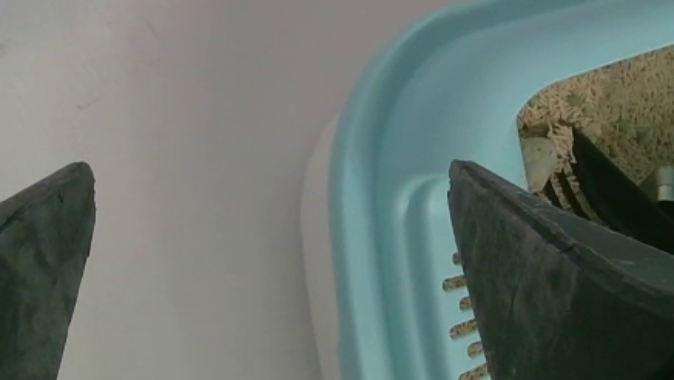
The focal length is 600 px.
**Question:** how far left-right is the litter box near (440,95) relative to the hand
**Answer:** 5.8 cm right

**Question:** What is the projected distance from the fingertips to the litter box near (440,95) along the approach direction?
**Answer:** 5.2 cm

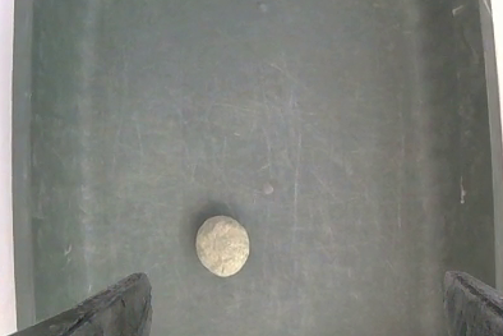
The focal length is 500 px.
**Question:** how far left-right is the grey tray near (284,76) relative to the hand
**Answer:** 0.9 cm left

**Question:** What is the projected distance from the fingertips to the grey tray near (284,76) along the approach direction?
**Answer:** 19.9 cm

